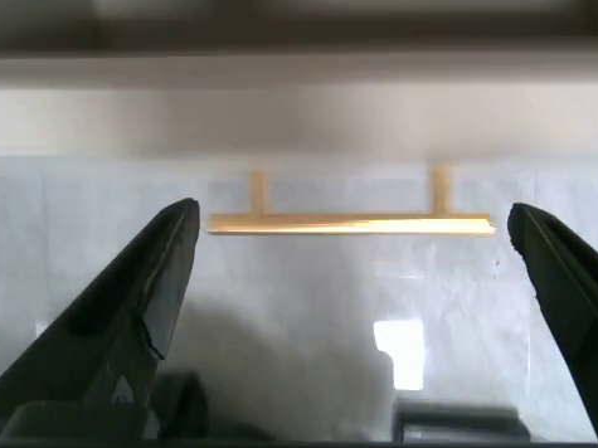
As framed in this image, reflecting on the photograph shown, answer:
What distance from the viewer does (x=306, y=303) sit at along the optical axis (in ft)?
1.077

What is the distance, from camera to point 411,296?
12.17 inches

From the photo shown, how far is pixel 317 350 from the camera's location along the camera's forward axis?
34.1 centimetres

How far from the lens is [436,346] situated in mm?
322

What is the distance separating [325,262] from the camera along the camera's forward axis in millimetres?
321

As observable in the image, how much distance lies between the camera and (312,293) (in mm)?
327
